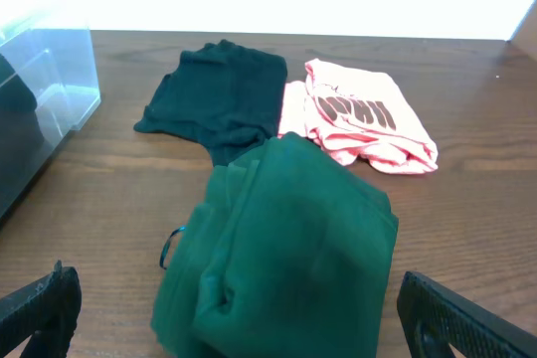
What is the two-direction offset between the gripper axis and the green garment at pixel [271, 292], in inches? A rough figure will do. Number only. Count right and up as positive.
1, -2
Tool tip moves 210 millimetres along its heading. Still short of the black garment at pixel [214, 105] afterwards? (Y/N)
Y
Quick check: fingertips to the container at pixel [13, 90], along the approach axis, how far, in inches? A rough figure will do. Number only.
7
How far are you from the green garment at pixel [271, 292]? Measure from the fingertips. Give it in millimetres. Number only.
81
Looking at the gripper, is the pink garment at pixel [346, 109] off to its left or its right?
right
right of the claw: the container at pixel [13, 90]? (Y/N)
N
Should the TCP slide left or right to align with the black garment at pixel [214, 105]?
left
